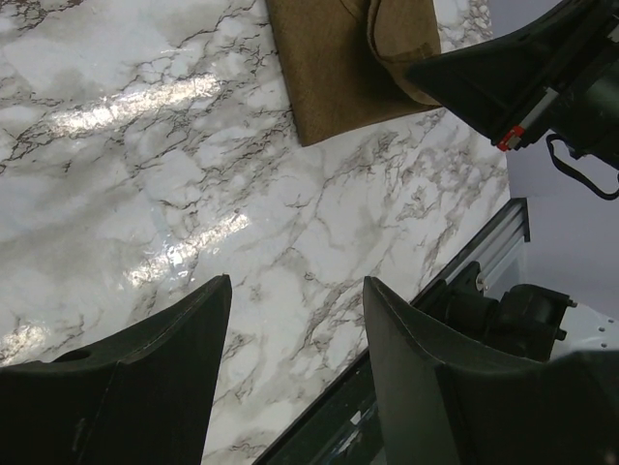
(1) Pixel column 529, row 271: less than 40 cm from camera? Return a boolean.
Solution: False
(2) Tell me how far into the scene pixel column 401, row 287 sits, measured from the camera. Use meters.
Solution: About 0.475 m
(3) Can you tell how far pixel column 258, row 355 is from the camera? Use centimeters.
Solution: About 33.4 cm
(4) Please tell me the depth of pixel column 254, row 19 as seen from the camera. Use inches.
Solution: About 11.9 in
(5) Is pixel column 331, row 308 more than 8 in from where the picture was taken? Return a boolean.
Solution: True
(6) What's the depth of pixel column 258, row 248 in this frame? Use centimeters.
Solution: About 32.5 cm
